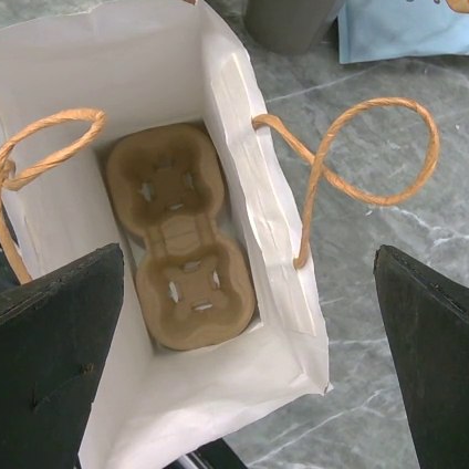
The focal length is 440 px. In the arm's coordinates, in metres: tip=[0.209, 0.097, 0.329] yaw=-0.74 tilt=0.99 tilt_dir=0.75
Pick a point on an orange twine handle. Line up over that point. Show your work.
Orange twine handle: pixel (2, 178)
Where the gripper would land: (227, 252)
Gap right in the image ≈ -0.094 m
Gap up in the image ≈ 0.029 m
Image right, in the arm's axes = (cos(yaw), sin(yaw)) = (cos(-0.74), sin(-0.74)) = (0.738, -0.674)
Image up, in the arm's axes = (-sin(yaw), cos(yaw)) = (0.674, 0.738)
Move = gap right · image right + gap up · image up = -0.094 · (0.738, -0.674) + 0.029 · (0.674, 0.738) = (-0.050, 0.085) m
Target = tip + move = (0.209, 0.097) + (-0.050, 0.085) = (0.159, 0.182) m
Distance to move = √((-0.050)² + 0.085²) = 0.099 m
Lined up to begin with (within 0.02 m)? 0.099 ≥ 0.02, so no
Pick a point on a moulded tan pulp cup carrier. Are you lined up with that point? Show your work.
Moulded tan pulp cup carrier: pixel (164, 176)
Where the gripper would land: (227, 252)
Gap right in the image ≈ -0.065 m
Gap up in the image ≈ 0.077 m
Image right, in the arm's axes = (cos(yaw), sin(yaw)) = (cos(-0.74), sin(-0.74)) = (0.738, -0.674)
Image up, in the arm's axes = (-sin(yaw), cos(yaw)) = (0.674, 0.738)
Move = gap right · image right + gap up · image up = -0.065 · (0.738, -0.674) + 0.077 · (0.674, 0.738) = (0.004, 0.101) m
Target = tip + move = (0.209, 0.097) + (0.004, 0.101) = (0.213, 0.198) m
Distance to move = √(0.004² + 0.101²) = 0.101 m
Lined up (within 0.02 m)? 0.101 ≥ 0.02, so no
